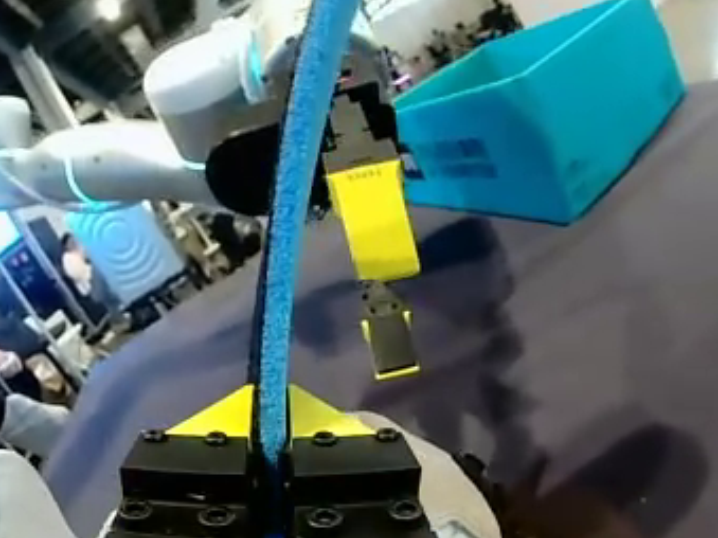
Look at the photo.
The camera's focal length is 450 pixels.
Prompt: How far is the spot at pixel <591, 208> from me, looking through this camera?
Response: 37.0 cm

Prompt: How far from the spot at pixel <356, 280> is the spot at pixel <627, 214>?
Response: 30.9 cm

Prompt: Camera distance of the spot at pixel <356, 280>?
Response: 52.5 cm

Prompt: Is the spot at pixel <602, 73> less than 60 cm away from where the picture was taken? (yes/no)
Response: Yes

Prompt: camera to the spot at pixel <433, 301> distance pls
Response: 39.7 cm

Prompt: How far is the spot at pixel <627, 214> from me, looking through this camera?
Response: 32.8 cm

